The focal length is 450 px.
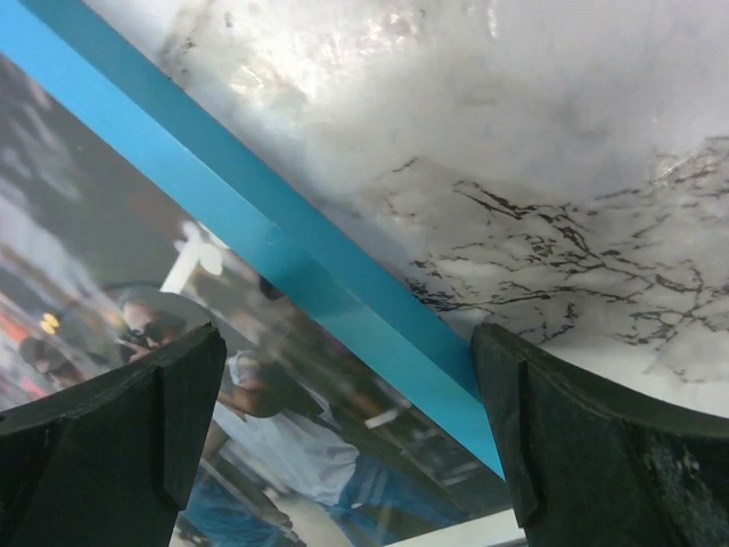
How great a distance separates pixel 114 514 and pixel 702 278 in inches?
5.86

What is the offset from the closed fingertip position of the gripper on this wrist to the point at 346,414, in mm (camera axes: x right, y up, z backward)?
(-3, -38, -36)

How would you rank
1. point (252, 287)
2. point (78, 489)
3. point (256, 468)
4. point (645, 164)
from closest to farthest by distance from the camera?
point (78, 489)
point (645, 164)
point (252, 287)
point (256, 468)

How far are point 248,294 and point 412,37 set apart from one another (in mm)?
105

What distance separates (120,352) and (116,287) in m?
0.044

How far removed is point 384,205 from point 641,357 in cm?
9.2

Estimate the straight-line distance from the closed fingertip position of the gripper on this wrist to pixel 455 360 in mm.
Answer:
36

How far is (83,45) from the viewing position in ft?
0.418

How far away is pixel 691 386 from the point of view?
0.136 metres

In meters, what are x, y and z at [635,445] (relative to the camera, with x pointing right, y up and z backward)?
(0.038, -0.024, -0.062)

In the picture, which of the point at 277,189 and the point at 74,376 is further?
the point at 74,376

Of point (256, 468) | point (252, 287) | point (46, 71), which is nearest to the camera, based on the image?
point (46, 71)

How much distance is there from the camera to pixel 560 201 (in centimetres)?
12.0

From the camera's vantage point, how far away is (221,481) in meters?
0.253

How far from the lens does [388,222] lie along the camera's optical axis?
14.2 centimetres

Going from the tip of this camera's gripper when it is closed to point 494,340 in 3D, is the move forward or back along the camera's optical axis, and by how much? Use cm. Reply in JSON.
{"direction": "back", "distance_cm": 2.1}

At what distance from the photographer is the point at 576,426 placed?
0.079 metres

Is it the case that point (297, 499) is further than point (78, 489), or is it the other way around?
point (297, 499)

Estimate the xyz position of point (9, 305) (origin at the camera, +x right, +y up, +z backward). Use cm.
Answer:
(-18.7, -1.6, -23.1)

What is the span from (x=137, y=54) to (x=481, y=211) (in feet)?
0.382

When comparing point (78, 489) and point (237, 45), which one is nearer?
point (78, 489)

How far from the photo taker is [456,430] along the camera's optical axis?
0.503 feet

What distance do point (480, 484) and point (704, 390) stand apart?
8.8cm

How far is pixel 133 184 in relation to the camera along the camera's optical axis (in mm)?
163

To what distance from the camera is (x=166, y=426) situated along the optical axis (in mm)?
105

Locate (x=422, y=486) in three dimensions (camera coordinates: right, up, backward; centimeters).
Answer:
(2.3, -9.1, -19.2)

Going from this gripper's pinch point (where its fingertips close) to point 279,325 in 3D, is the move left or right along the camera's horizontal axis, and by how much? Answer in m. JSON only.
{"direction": "left", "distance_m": 0.028}
